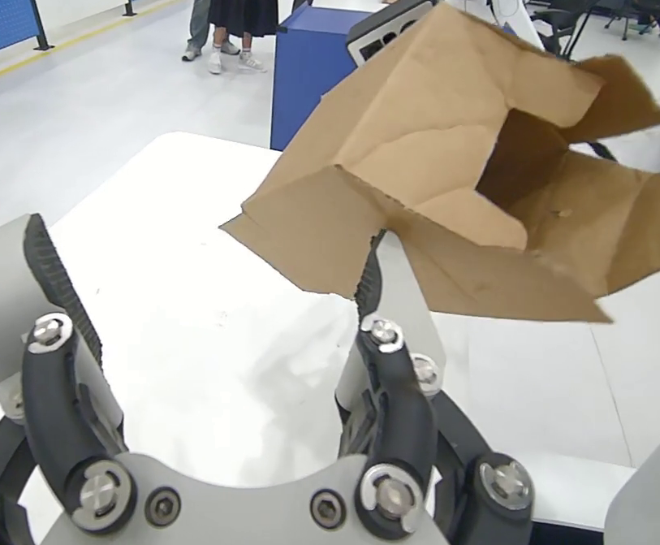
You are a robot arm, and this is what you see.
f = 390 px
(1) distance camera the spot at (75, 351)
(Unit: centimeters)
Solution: The spot at (75, 351) sits about 7.1 cm away.
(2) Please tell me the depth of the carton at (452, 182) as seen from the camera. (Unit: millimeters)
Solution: About 130 mm.
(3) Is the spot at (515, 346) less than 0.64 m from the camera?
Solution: Nope
